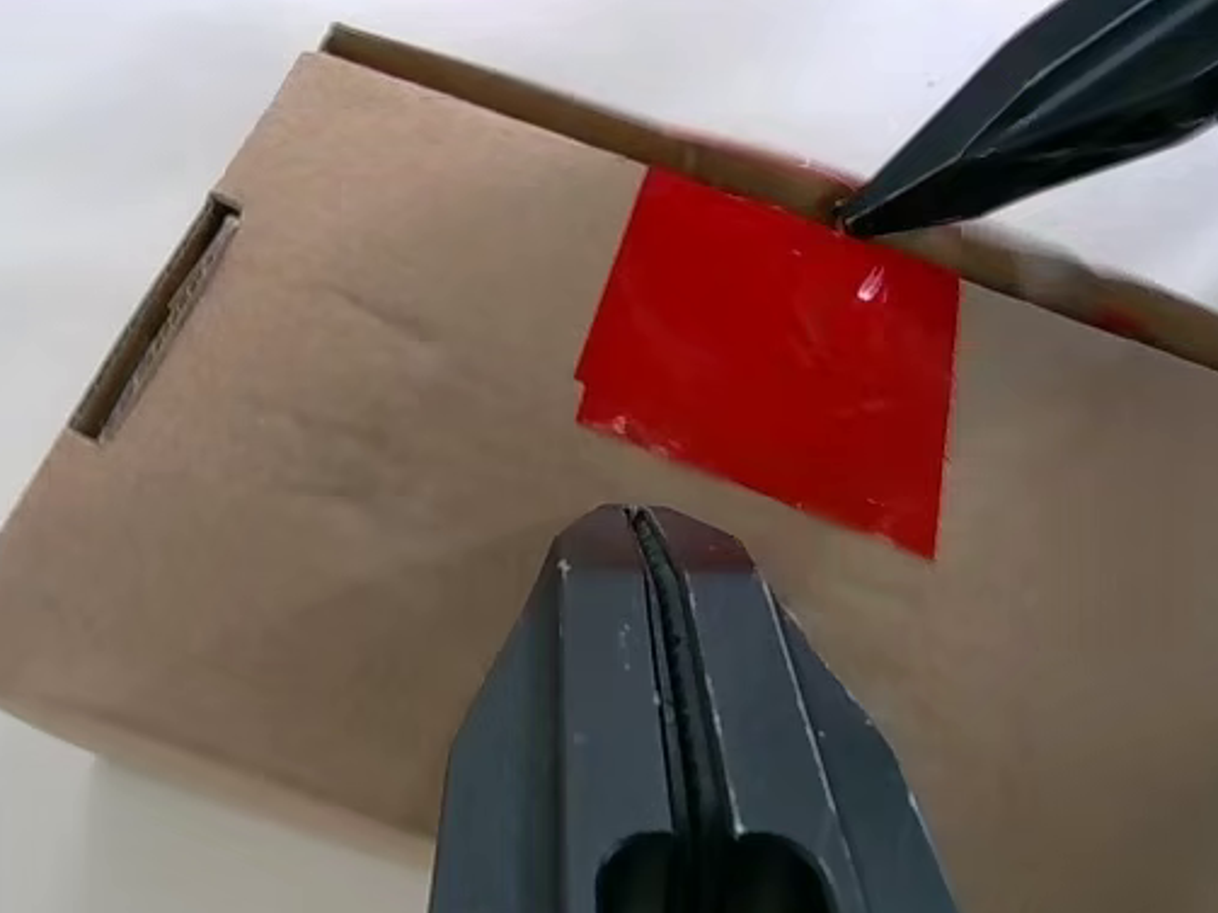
* **the red tape near (783,349) width:** 4.4 cm.
* **sensor-to-red tape near (783,349) distance:** 11.5 cm.
